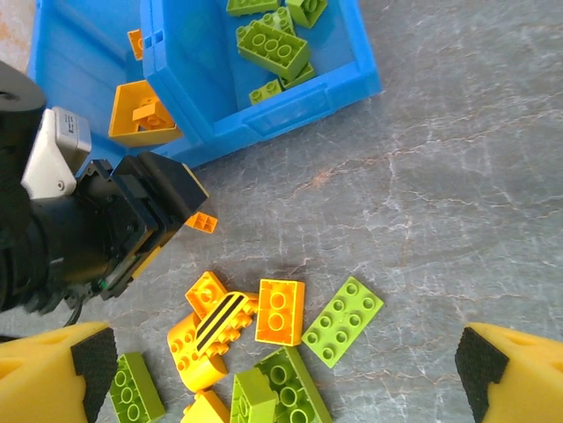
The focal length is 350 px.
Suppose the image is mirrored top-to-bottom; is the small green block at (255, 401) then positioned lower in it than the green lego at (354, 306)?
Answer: no
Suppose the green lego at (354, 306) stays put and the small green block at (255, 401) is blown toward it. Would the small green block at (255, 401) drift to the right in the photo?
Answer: yes
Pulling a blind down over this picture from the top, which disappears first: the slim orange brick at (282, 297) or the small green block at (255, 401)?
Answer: the slim orange brick
